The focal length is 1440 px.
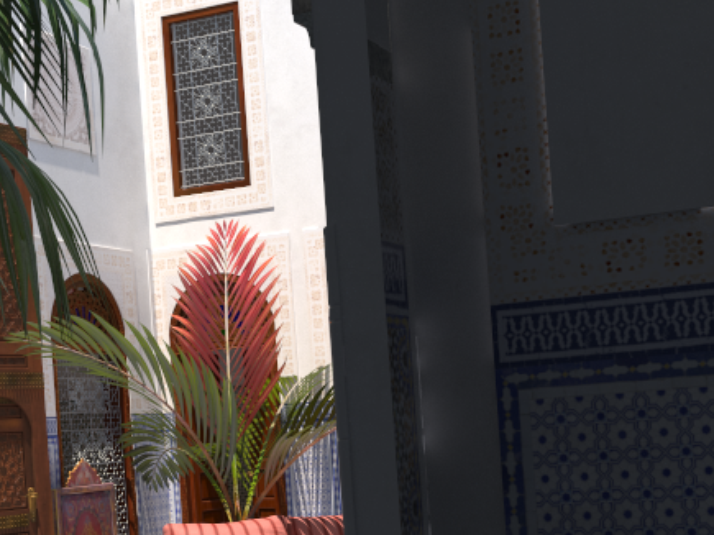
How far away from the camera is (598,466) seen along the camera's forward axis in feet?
6.82

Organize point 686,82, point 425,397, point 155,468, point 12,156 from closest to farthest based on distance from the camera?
point 686,82, point 425,397, point 12,156, point 155,468

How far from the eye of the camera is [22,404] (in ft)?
21.4

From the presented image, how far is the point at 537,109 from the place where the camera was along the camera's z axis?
7.09 ft

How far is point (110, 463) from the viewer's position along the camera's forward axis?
7488 millimetres

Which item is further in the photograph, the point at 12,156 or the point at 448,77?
the point at 12,156

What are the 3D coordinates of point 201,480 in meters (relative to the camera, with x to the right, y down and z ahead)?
(-0.85, 1.16, 7.79)

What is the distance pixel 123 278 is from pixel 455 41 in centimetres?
555

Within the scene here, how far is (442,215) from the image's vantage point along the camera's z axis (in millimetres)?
2225

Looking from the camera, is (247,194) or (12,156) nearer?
(12,156)

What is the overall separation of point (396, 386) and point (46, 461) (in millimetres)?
4759

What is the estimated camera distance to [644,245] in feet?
6.82

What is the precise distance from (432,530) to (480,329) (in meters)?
0.32

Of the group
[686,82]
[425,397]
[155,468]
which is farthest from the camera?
[155,468]

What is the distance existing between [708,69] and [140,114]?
6158 mm

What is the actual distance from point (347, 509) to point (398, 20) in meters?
0.79

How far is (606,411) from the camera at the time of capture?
2.08m

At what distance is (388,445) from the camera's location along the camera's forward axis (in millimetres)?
1912

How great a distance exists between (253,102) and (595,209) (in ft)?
18.7

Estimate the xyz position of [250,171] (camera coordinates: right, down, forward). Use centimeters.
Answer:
(-56, -49, 766)

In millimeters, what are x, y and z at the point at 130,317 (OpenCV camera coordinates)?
(-1193, 269, 7609)

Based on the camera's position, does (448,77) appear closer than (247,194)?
Yes

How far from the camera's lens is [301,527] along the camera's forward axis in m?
6.29
